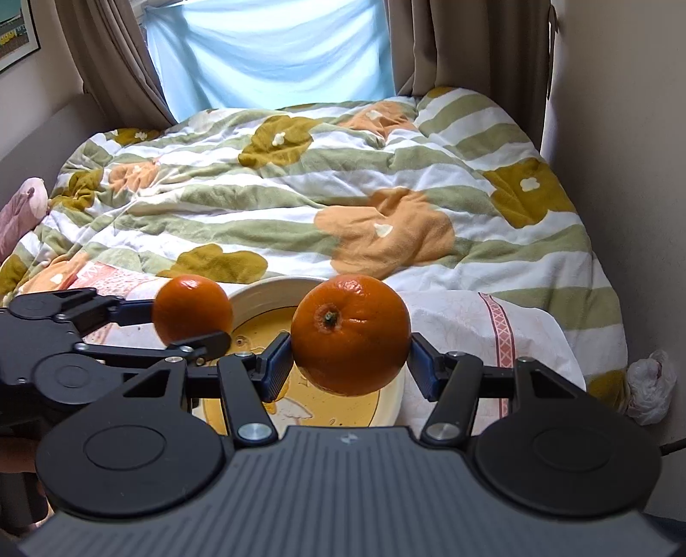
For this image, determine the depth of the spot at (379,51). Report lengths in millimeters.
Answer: Approximately 1139mm.
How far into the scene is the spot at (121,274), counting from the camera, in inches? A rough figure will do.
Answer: Approximately 17in.
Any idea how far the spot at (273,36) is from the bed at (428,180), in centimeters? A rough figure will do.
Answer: Approximately 105cm.
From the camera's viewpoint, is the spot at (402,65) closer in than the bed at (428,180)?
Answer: No.
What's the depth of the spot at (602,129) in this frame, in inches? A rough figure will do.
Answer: Approximately 25in.
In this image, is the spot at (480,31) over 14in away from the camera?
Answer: Yes.
